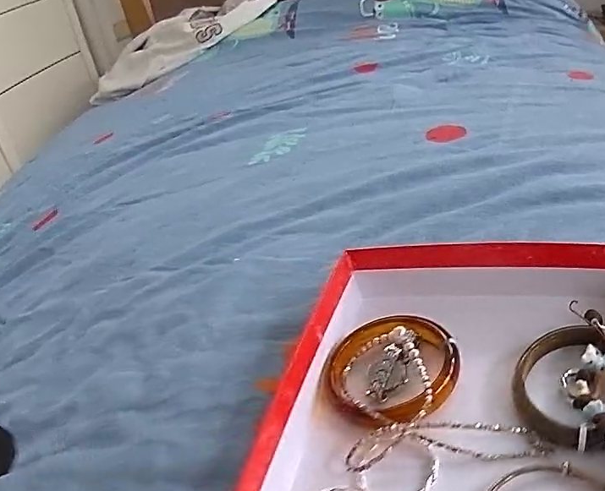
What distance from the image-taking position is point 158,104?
1.107m

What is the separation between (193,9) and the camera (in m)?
1.682

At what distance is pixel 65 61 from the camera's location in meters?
1.931

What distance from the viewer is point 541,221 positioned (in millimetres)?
345

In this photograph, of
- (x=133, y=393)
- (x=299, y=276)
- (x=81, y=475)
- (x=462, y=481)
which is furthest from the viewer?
(x=299, y=276)

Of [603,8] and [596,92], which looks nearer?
[596,92]

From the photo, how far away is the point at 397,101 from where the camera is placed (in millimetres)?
664

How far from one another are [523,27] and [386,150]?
2.345ft

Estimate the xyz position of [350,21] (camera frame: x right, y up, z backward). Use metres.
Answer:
(0.101, 0.606, -1.305)

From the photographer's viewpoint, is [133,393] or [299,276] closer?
[133,393]

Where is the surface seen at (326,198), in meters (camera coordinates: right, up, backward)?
(0.020, 0.042, -0.462)

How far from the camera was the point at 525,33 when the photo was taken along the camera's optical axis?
93.4 centimetres

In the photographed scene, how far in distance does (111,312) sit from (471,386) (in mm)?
295

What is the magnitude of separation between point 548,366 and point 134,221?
17.59 inches

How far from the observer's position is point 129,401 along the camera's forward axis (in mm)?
313

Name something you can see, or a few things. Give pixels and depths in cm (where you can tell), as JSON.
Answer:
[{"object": "dark bangle", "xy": [585, 378]}, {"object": "amber bangle", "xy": [393, 368]}, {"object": "thin silver chain", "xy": [469, 438]}, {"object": "blue bedspread", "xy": [231, 248], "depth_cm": 43.2}]

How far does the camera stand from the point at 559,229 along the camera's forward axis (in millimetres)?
330

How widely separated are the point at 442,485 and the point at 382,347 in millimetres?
92
